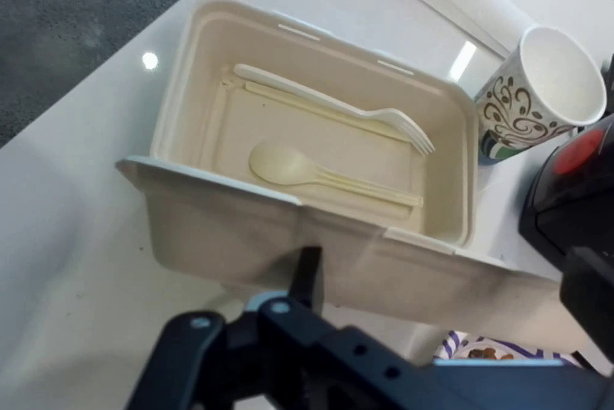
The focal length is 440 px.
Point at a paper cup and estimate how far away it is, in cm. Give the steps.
Position in the image: (539, 99)
Edge pixels: (515, 49), (551, 137)
Size in the image = sqrt((551 - 515)**2 + (137 - 49)**2) = 95 px
Physical size ~ 7.1 cm
Depth = focal length * physical size / size in the image = 440 * 7.1 / 95 = 32.9 cm
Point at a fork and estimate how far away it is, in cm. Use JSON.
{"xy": [389, 116], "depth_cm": 37.5}
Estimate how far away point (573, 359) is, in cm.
41.4
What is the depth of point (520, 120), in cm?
34.3
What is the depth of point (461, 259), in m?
0.172
